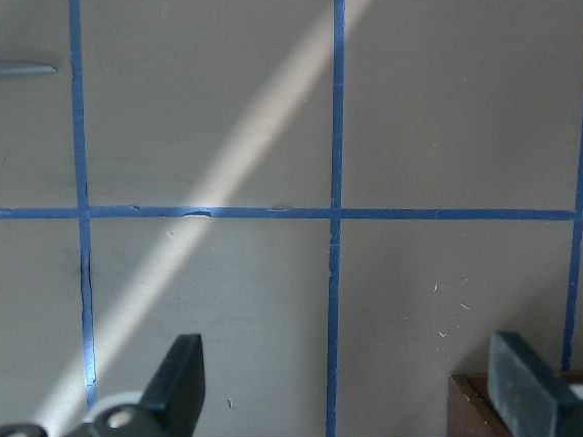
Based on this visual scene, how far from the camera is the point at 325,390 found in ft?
1.537

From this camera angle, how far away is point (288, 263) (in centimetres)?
45.5

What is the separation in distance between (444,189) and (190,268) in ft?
0.825

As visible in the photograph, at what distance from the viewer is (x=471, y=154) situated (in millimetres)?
441

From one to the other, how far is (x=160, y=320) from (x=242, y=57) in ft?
0.845

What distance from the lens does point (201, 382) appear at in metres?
0.133

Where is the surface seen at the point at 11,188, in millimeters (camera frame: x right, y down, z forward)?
(-258, -28, 451)

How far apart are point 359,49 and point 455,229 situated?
19.0 centimetres

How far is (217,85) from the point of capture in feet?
1.437

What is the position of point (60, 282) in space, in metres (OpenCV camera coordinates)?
(-0.218, 0.060, 0.460)

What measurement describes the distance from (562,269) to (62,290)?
1.572 feet

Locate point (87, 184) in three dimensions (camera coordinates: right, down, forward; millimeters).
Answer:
(-188, -32, 450)

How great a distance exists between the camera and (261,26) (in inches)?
17.00

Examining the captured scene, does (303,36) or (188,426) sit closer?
(188,426)

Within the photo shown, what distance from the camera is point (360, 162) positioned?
44.3 cm

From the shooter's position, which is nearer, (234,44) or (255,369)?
(234,44)

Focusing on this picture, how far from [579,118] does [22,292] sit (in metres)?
0.549

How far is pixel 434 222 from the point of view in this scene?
1.471ft

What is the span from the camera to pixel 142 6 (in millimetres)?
432

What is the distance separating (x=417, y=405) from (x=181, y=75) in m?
0.389
